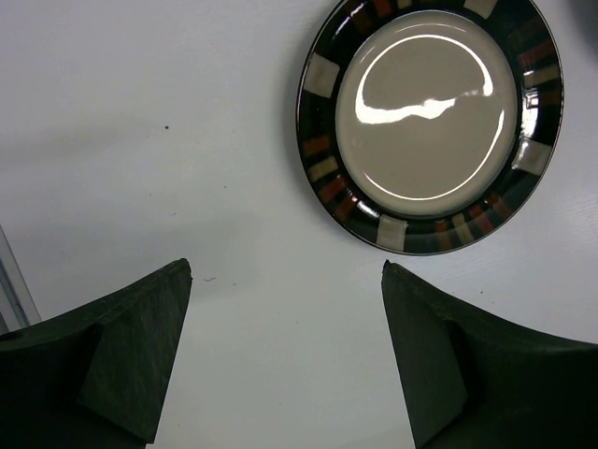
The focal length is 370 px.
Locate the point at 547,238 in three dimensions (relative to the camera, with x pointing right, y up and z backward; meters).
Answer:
(0.238, -0.013, -0.354)

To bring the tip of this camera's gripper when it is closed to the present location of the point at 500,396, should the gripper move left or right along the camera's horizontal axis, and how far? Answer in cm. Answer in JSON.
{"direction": "right", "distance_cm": 4.1}

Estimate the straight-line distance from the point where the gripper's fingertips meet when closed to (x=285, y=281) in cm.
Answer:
17.4

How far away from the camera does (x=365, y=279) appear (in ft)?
1.09

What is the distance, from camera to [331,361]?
34.7 centimetres

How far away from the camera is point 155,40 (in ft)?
0.85

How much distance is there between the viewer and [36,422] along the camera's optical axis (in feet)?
0.22

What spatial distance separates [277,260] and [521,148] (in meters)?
0.23

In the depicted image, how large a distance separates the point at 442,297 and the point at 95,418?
9.1 cm

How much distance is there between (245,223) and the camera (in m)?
0.30

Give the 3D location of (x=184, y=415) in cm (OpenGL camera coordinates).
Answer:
(-10.9, -17.7, -33.6)

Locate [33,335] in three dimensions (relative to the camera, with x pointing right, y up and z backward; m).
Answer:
(-0.056, -0.023, -0.075)

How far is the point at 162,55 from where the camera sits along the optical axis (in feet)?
0.86

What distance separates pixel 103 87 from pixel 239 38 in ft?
0.34

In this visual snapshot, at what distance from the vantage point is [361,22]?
0.27m

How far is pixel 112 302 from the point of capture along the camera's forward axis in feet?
0.33

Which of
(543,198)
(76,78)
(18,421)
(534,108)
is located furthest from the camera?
(543,198)

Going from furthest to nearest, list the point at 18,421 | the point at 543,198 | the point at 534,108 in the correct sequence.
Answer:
the point at 543,198, the point at 534,108, the point at 18,421

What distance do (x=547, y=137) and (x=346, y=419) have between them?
32.0 cm

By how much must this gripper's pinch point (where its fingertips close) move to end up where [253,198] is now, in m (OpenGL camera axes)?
(-0.033, 0.040, -0.150)

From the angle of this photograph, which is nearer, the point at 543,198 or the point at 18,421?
the point at 18,421

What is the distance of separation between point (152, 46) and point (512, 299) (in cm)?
39.2

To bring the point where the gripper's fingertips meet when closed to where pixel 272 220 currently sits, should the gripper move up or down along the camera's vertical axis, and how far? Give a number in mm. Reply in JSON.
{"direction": "up", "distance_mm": 22}

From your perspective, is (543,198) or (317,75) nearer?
(317,75)

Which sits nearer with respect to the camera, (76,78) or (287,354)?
(76,78)

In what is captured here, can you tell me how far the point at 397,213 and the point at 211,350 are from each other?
202 mm

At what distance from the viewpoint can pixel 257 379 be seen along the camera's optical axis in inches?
13.36
